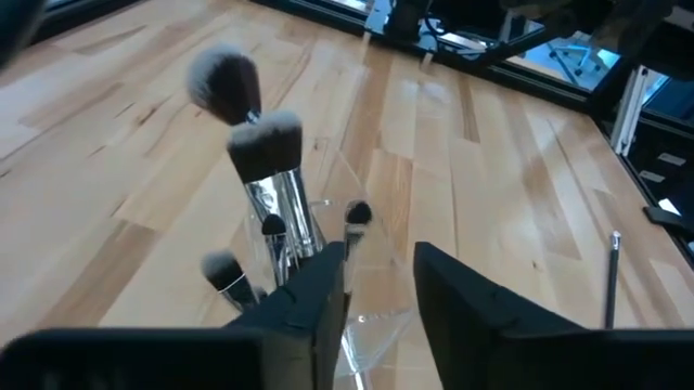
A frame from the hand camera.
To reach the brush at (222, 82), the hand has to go left.
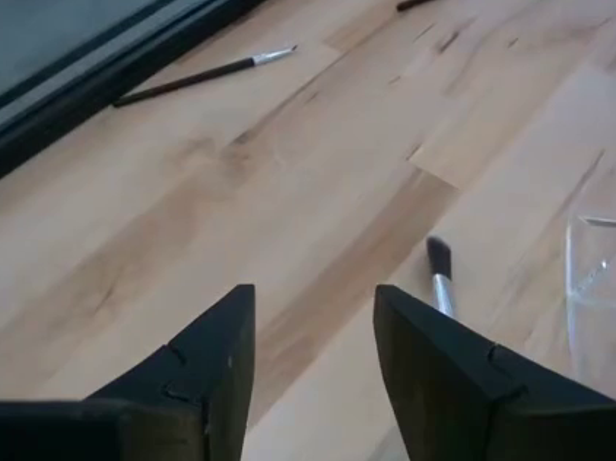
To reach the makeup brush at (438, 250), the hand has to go right.
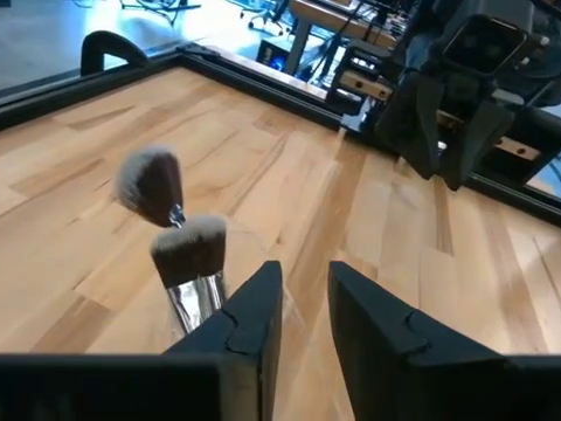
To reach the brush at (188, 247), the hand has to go left.
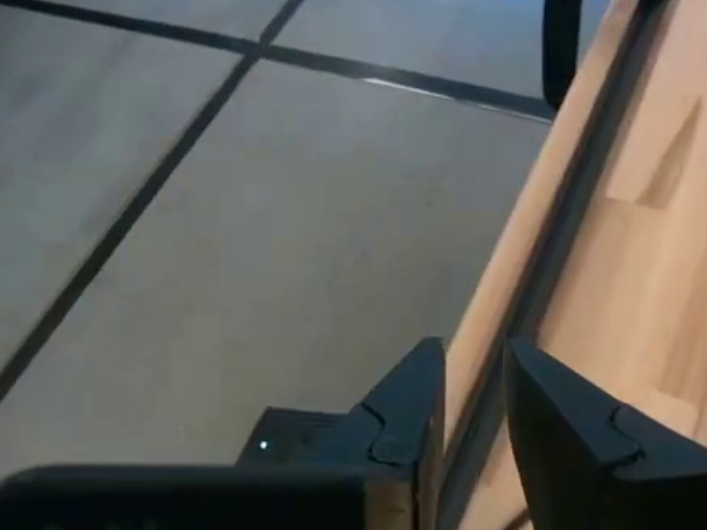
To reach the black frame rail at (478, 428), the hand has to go right.
